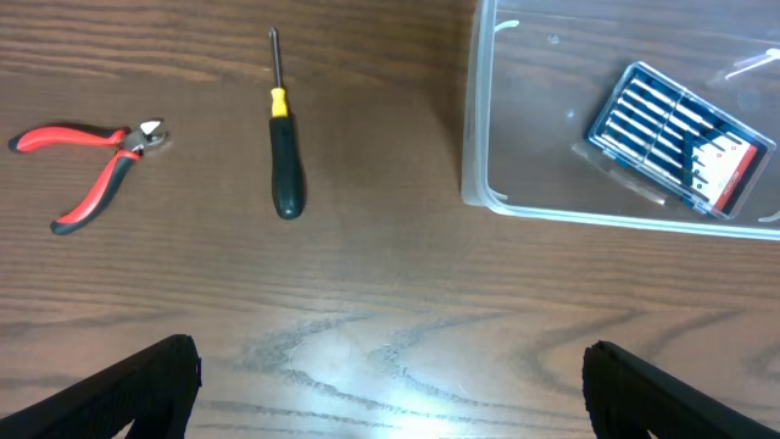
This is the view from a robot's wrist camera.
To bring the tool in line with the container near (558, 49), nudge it right.
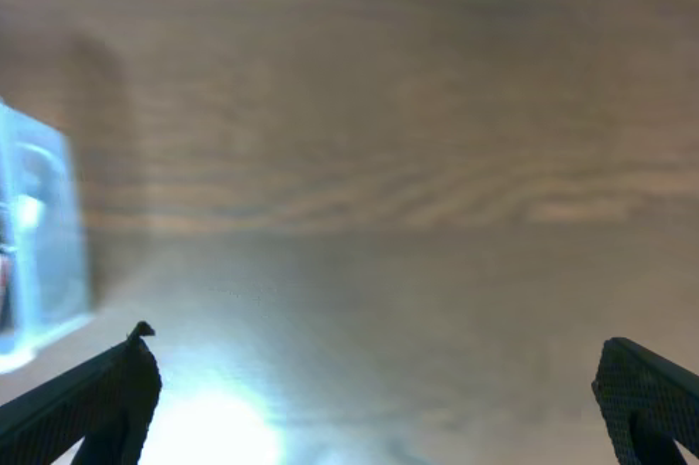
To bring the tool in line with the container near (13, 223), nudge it left.
